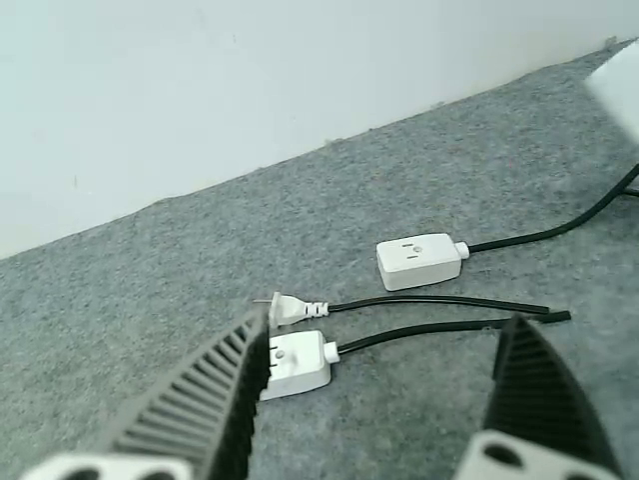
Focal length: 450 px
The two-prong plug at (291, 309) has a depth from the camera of 29.3 centimetres.
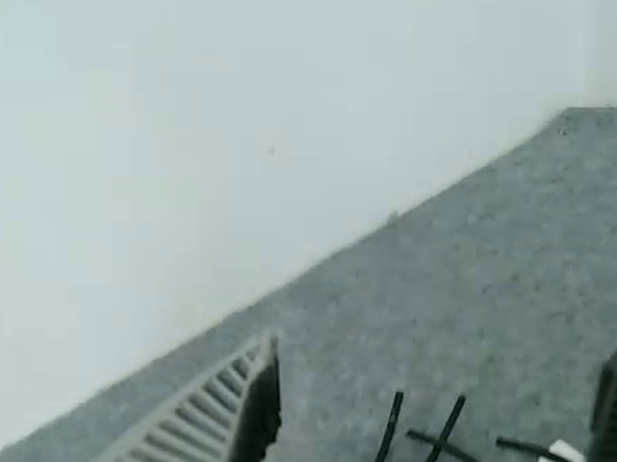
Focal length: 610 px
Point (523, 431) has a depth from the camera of 37.4 centimetres.
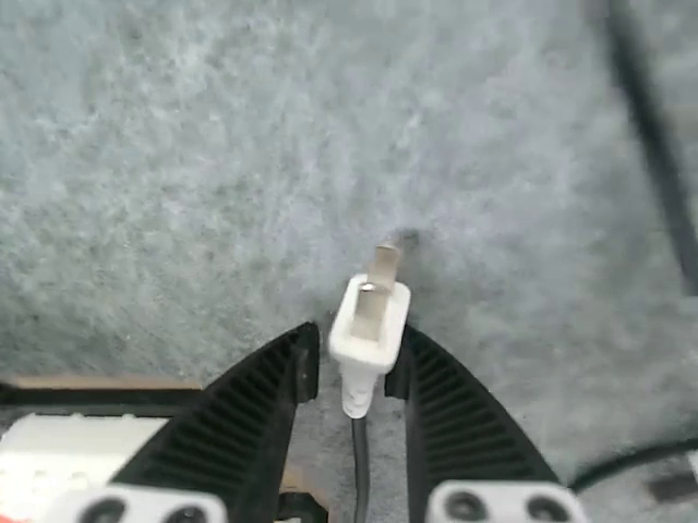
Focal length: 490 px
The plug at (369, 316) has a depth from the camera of 10.2 centimetres.
